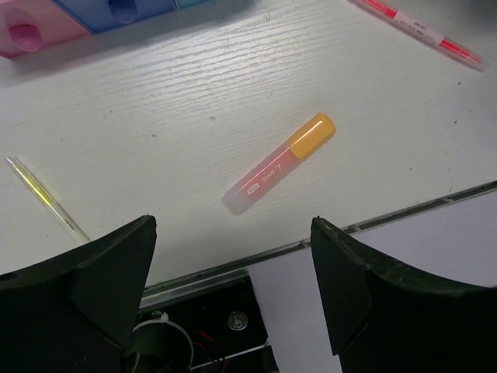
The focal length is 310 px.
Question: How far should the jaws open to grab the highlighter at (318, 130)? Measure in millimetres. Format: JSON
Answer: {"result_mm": 25}

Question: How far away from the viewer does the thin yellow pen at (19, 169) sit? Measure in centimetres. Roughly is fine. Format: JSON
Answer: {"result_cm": 27}

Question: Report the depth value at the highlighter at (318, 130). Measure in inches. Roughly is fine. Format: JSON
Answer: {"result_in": 11}

